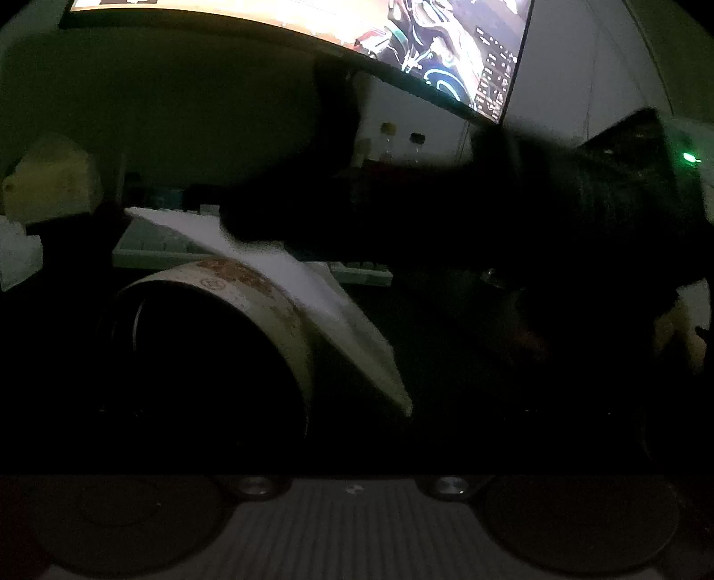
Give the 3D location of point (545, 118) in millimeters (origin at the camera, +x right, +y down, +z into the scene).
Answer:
(535, -543, 711)

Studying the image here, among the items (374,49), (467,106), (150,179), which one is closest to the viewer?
(374,49)

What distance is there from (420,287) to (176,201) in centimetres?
36.9

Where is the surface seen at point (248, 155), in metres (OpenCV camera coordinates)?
(-0.188, -0.276, 0.521)

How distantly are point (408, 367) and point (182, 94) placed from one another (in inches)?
21.79

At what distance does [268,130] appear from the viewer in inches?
20.12

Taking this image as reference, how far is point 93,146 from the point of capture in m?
0.387

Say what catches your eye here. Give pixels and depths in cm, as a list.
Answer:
- dark desk [446, 356]: 27.3 cm

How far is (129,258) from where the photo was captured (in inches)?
10.40

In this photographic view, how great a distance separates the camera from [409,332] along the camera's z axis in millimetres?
301

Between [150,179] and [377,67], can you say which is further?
[150,179]

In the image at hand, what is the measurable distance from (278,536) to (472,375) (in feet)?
0.756

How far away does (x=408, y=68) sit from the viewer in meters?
0.330

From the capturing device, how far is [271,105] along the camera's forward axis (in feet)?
1.605

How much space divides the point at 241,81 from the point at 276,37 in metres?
0.243

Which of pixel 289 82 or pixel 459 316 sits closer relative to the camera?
pixel 459 316

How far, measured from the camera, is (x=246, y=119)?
0.486m

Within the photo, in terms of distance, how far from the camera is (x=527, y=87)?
642 mm
